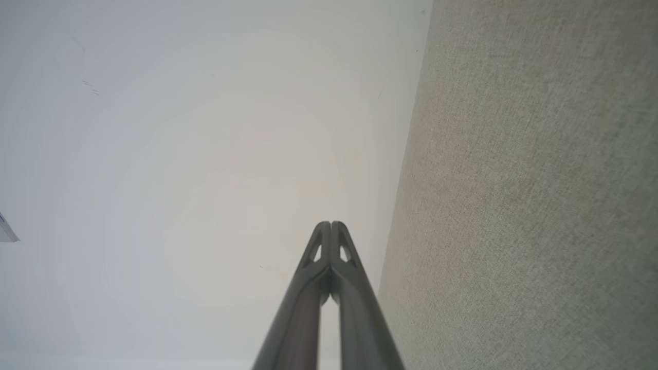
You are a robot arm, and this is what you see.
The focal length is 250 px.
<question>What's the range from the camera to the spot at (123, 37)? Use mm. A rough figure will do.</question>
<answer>424</answer>
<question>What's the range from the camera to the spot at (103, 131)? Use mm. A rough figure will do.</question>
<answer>480</answer>
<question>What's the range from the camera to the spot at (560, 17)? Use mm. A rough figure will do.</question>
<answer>126</answer>
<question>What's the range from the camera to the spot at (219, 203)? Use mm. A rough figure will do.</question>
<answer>559</answer>
